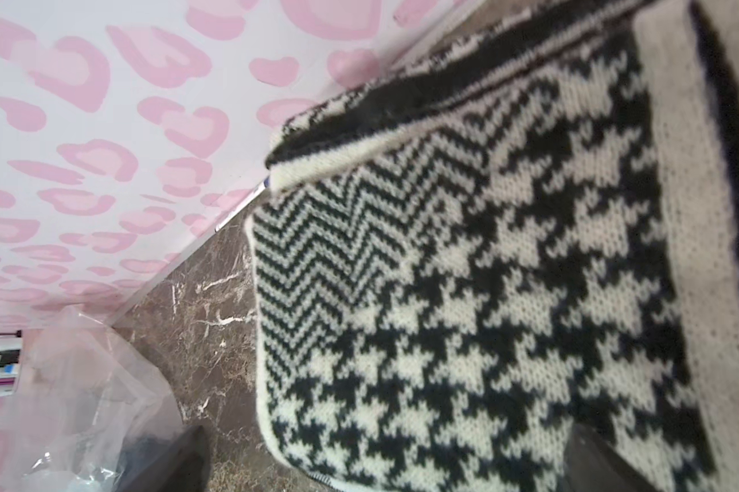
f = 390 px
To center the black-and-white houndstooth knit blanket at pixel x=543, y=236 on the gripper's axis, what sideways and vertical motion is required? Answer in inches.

2.1 right / 1.0 up

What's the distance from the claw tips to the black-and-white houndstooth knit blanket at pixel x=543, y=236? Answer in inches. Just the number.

3.2

